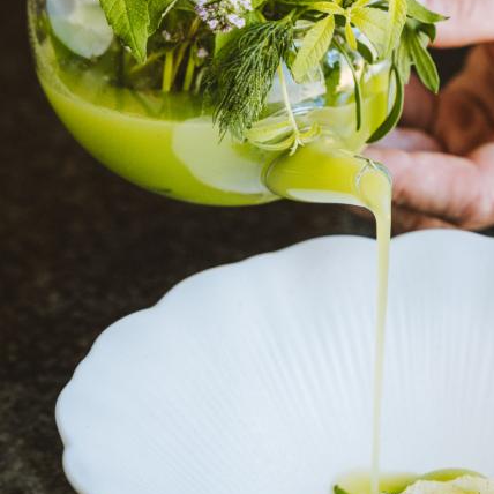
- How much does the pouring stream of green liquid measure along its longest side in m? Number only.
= 0.102
